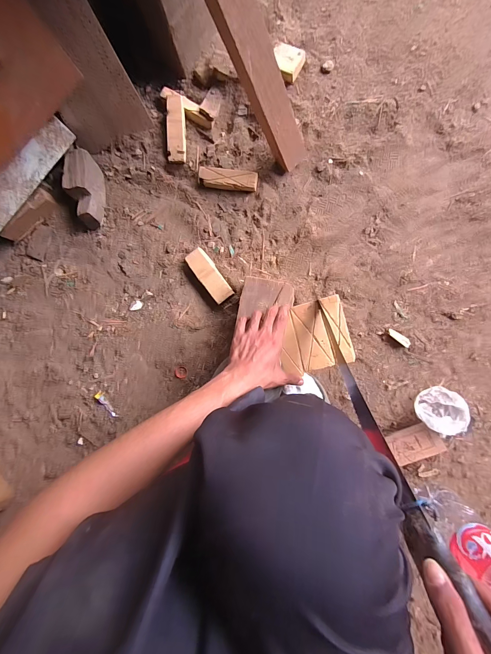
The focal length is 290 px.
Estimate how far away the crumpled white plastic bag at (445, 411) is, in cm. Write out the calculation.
Edge pixels: (414, 411), (469, 411)
Physical span ≈ 11.5 cm
Span in pixels = 469 - 414 = 55 px
Depth = focal length × physical span / span in pixels = 290 × 11.5 / 55 = 60.6 cm
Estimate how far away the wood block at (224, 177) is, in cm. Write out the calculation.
Edge pixels: (198, 176), (257, 182)
Physical span ≈ 13.3 cm
Span in pixels = √((257 - 198)² + (182 - 176)²) = 59 px
Depth = focal length × physical span / span in pixels = 290 × 13.3 / 59 = 65.4 cm
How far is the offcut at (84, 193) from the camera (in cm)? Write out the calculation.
Edge pixels: (67, 152), (102, 222)
Physical span ≈ 17.2 cm
Span in pixels = √((102 - 67)² + (222 - 152)²) = 78 px
Depth = focal length × physical span / span in pixels = 290 × 17.2 / 78 = 63.9 cm
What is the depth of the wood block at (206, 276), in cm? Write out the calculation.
Edge pixels: (191, 252), (225, 300)
Physical span ≈ 13.3 cm
Span in pixels = √((225 - 191)² + (300 - 252)²) = 59 px
Depth = focal length × physical span / span in pixels = 290 × 13.3 / 59 = 65.4 cm
